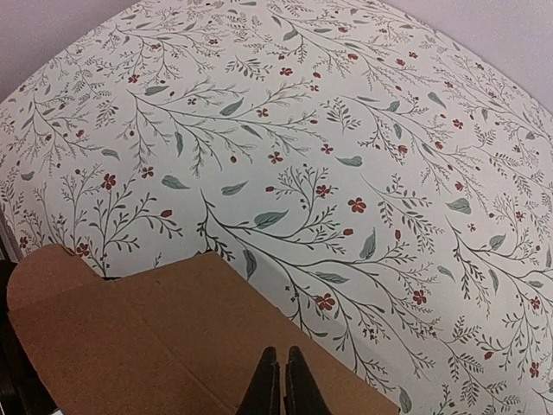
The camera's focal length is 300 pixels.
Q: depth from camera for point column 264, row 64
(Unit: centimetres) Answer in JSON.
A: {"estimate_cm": 35.6}
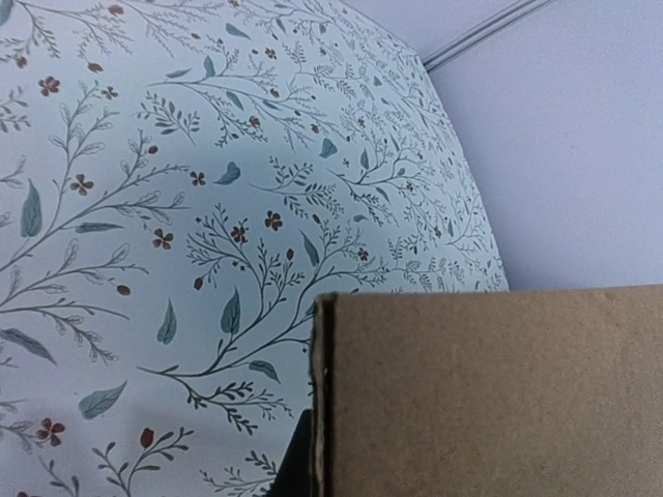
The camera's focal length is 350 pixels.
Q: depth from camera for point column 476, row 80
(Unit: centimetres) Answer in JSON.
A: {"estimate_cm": 72.0}
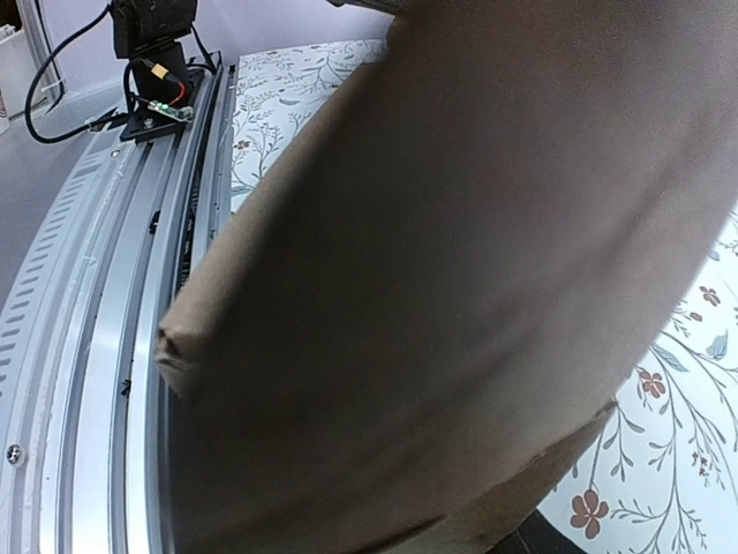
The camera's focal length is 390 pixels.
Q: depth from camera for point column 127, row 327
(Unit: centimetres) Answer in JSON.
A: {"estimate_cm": 17.7}
